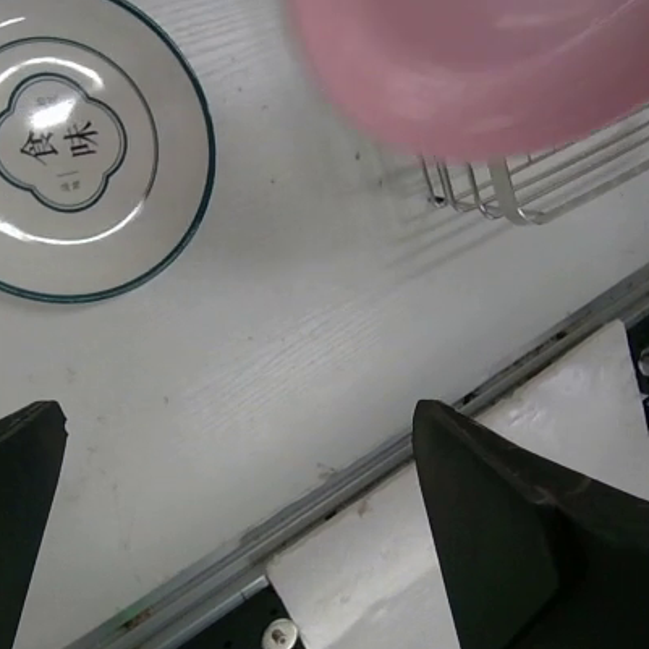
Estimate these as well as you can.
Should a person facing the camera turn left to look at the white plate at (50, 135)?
no
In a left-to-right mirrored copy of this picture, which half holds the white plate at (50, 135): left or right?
right
